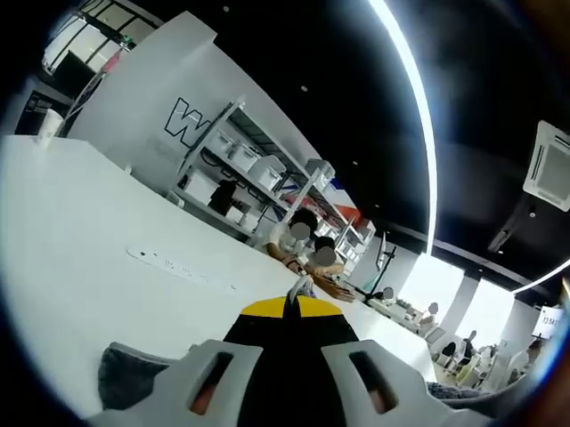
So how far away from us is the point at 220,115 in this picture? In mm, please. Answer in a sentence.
The camera sees the point at 220,115 at a depth of 2245 millimetres.

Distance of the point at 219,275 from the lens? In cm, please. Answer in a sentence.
The point at 219,275 has a depth from the camera of 43.6 centimetres.

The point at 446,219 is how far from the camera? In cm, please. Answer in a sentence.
From where the picture was taken, the point at 446,219 is about 301.8 centimetres away.

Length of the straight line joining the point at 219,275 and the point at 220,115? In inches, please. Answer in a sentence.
The real-world distance between the point at 219,275 and the point at 220,115 is approximately 97.7 inches.

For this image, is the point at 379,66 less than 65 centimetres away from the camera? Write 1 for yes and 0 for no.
0

